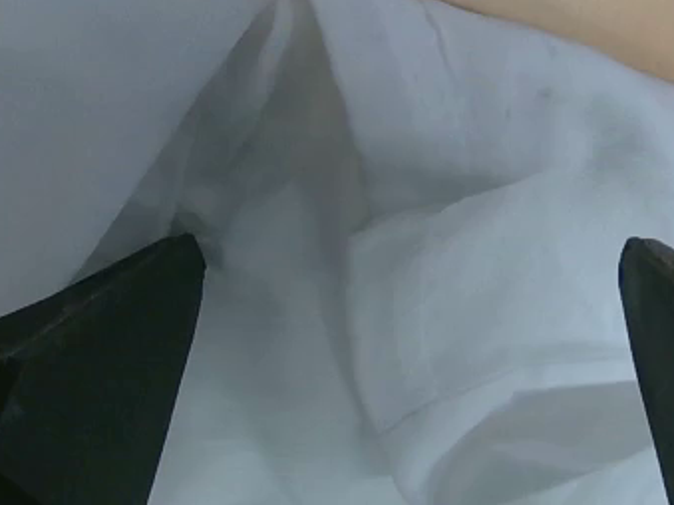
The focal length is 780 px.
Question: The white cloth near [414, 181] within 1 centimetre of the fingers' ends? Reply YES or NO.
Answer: NO

